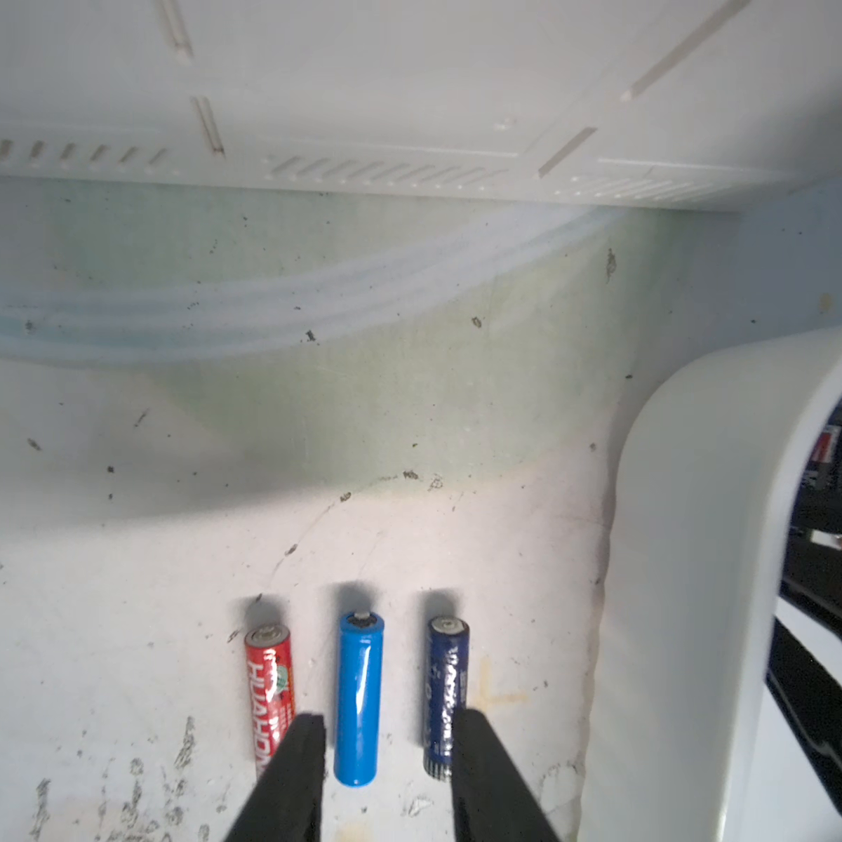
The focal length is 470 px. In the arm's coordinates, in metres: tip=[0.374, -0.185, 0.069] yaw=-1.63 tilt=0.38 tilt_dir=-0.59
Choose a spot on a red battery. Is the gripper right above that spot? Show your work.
Red battery: pixel (269, 641)
Spot straight below the gripper: (354, 591)
Error right in the picture ≈ -0.027 m
Error up in the picture ≈ -0.009 m
Picture right, in the arm's axes = (cos(yaw), sin(yaw)) = (cos(-1.63), sin(-1.63)) = (-0.059, -0.998)
Picture up, in the arm's axes = (-sin(yaw), cos(yaw)) = (0.998, -0.059)
Move = error right · picture right + error up · picture up = -0.027 · (-0.059, -0.998) + (-0.009) · (0.998, -0.059) = (-0.007, 0.027) m
Target = tip + move = (0.374, -0.185) + (-0.007, 0.027) = (0.367, -0.158) m
Length of the move = √((-0.007)² + 0.027²) = 0.028 m
Lined up (within 0.02 m)? 0.028 ≥ 0.02, so no
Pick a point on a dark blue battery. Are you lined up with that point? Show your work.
Dark blue battery: pixel (446, 671)
Spot straight below the gripper: (354, 591)
Error right in the picture ≈ 0.026 m
Error up in the picture ≈ -0.022 m
Picture right, in the arm's axes = (cos(yaw), sin(yaw)) = (cos(-1.63), sin(-1.63)) = (-0.059, -0.998)
Picture up, in the arm's axes = (-sin(yaw), cos(yaw)) = (0.998, -0.059)
Move = error right · picture right + error up · picture up = 0.026 · (-0.059, -0.998) + (-0.022) · (0.998, -0.059) = (-0.023, -0.025) m
Target = tip + move = (0.374, -0.185) + (-0.023, -0.025) = (0.351, -0.210) m
Length of the move = √((-0.023)² + (-0.025)²) = 0.034 m
Lined up (within 0.02 m)? 0.034 ≥ 0.02, so no
